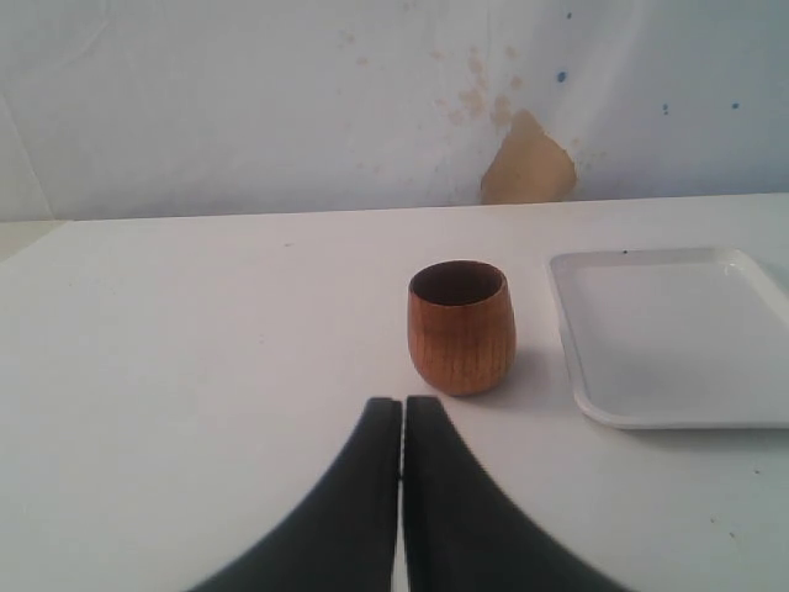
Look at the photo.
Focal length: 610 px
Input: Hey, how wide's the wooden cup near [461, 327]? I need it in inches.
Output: 2.8 inches
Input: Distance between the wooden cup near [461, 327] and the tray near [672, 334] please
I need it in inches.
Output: 7.0 inches
